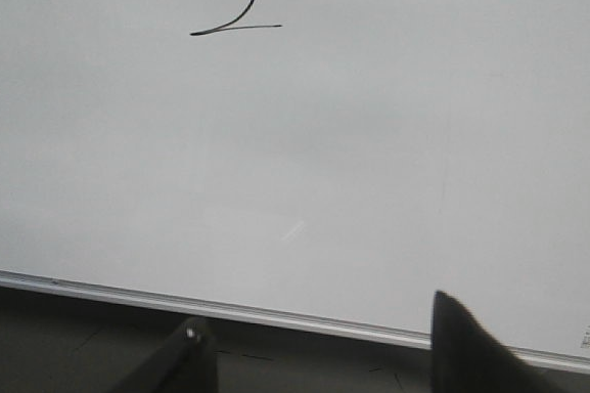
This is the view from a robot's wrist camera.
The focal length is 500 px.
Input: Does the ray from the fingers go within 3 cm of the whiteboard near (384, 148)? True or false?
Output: False
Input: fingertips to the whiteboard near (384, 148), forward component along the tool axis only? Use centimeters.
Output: About 30.5 cm, forward only.
